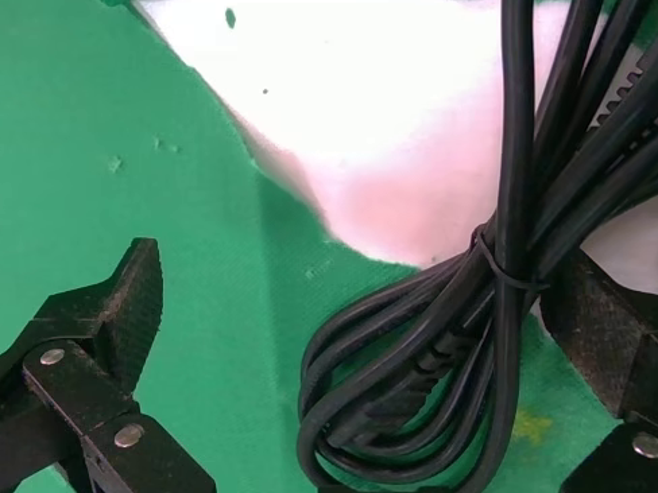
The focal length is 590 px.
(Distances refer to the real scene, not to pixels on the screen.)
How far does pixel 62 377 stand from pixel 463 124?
115mm

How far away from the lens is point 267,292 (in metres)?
0.215

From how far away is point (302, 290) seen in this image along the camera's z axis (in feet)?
0.678

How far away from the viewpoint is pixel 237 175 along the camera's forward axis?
7.91 inches

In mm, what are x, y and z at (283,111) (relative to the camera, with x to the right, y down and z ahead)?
(-14, -43, 183)

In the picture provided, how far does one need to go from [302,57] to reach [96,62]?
0.284 ft

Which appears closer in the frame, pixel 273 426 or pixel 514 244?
pixel 514 244

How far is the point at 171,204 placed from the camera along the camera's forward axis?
0.220m

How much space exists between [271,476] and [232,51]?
0.175 metres

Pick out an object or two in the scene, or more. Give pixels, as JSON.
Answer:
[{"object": "power cord", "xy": [550, 193]}]

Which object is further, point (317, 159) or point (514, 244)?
point (317, 159)

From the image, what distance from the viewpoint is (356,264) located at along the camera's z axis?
7.58 inches

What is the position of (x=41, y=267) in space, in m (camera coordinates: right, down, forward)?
(-0.135, 0.010, 0.271)

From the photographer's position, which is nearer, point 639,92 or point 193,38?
point 639,92

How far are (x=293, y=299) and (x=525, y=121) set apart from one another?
4.30 inches

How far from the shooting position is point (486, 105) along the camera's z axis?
15.4 centimetres

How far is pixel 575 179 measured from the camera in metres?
0.121

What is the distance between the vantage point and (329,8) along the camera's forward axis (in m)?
0.163
